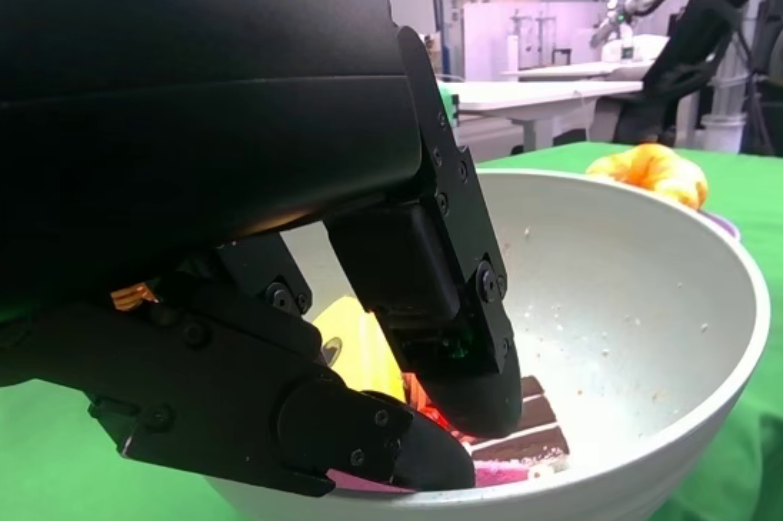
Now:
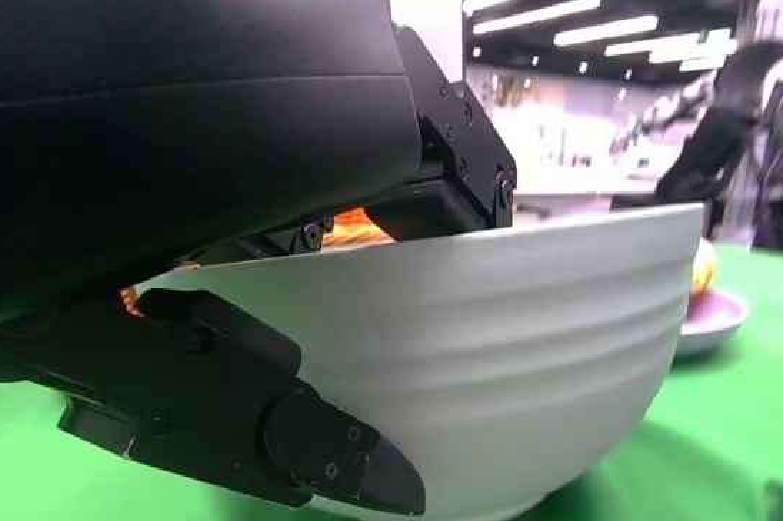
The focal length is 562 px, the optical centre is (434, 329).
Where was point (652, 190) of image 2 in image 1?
[639, 87]
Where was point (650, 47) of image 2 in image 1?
out of view
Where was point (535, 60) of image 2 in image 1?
out of view
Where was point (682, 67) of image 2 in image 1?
out of view
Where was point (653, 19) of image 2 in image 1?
out of view
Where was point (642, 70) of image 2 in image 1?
out of view
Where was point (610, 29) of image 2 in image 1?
out of view
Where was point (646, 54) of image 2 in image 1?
out of view
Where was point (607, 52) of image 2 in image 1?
out of view
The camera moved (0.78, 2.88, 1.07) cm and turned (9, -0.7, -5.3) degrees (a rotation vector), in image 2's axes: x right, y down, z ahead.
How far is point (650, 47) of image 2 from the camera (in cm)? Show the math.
In image 1: out of view, so can't triangulate
Depth by eye ≈ 466.0 cm
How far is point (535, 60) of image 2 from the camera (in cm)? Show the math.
In image 1: out of view, so can't triangulate
Depth by eye ≈ 502.4 cm
